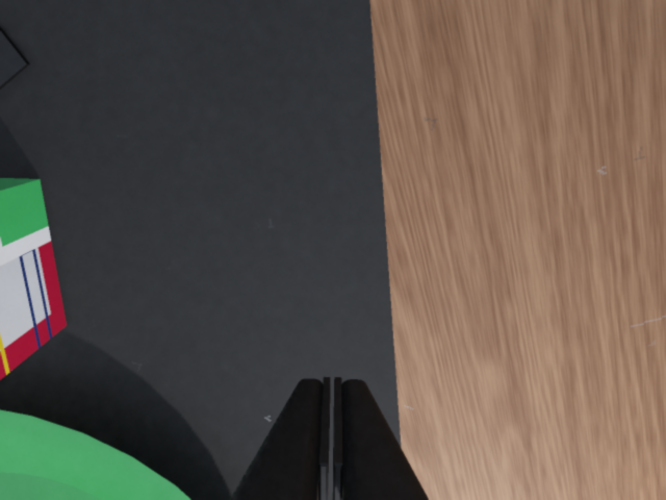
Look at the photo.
(1) am i right that the point at [529, 180] is further from camera than the point at [511, 398]
True or false?
Solution: False
(2) Is the point at [41, 131] at less than 30 cm from the camera? True or false?
Solution: True
(3) Looking at this photo, what's the depth of the point at [188, 8]? Answer in a sentence.
Solution: It's about 16.1 cm away.
(4) Depth of the point at [624, 222] from the viewer? Tell me briefly.
Solution: Roughly 17.8 cm.
(5) camera to the point at [29, 263] distance pls
Tell me briefly.
Solution: 17.9 cm, roughly.
(6) How far is the point at [651, 219] from me, looking through this camera? Answer in a sentence.
Solution: It's about 17.7 cm away.
